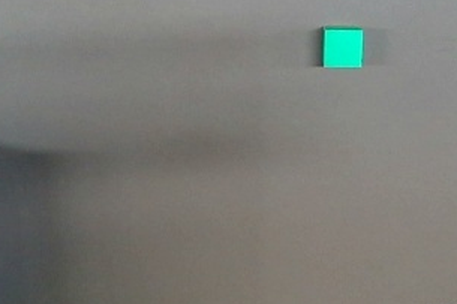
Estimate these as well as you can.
1. If the robot was trying to centre the small bright green plain cube at 343,45, did its aim overshoot to the right?
No.
2. Splitting the image down the middle, would the right piece hold less or more of the small bright green plain cube at 343,45 than the left piece?
More.
